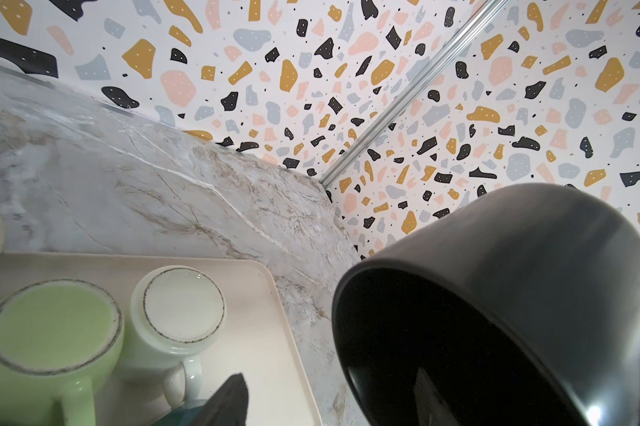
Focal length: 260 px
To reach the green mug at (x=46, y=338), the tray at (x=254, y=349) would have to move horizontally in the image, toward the left.
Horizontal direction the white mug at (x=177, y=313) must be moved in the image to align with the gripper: right.
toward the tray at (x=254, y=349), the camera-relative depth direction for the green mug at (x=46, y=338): farther
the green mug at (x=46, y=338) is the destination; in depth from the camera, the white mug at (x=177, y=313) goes closer
